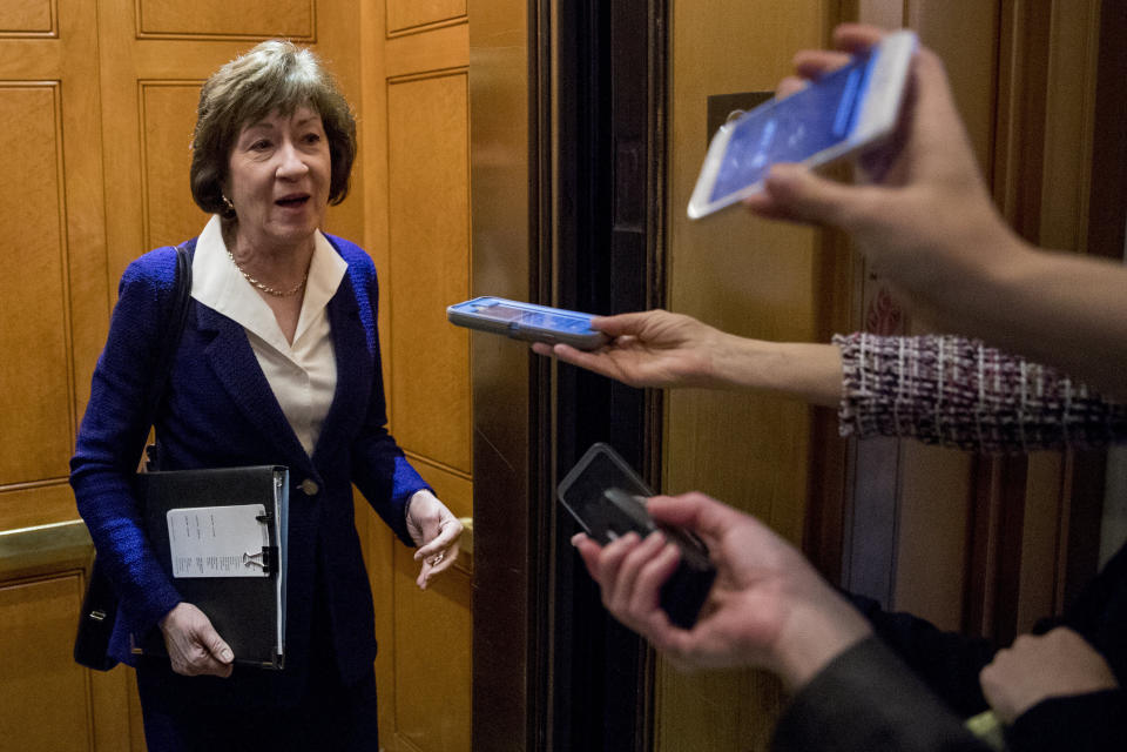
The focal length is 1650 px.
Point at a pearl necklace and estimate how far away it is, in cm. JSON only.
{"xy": [267, 286], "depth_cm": 228.5}
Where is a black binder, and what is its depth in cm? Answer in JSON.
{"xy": [241, 569], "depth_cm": 217.2}
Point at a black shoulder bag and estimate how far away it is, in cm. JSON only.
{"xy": [99, 581], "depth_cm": 223.7}
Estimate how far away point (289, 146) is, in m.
2.282
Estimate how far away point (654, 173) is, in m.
2.052
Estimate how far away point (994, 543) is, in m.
1.781
